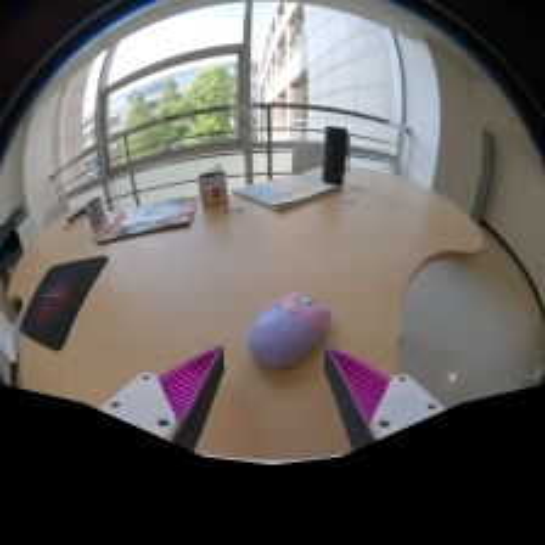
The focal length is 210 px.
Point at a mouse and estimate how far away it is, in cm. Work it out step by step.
Position in the image: (290, 327)
Edge pixels: (265, 308), (307, 349)
Size in the image = √((307 - 265)² + (349 - 308)²) = 59 px
Physical size ≈ 6.0 cm
Distance from the camera = focal length · physical size / size in the image = 210 · 6.0 / 59 = 21.4 cm
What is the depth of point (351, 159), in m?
1.752
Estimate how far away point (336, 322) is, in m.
0.245
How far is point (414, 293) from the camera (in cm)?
148.9
